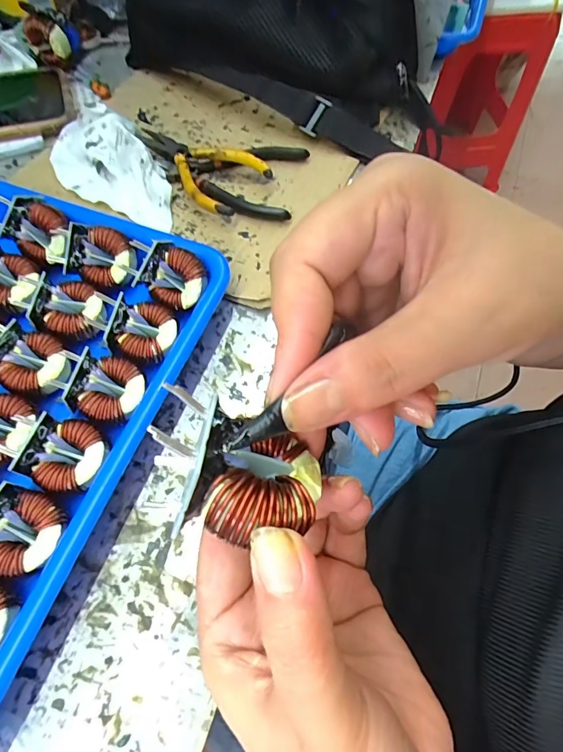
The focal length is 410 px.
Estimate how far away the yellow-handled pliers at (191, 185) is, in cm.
35.0
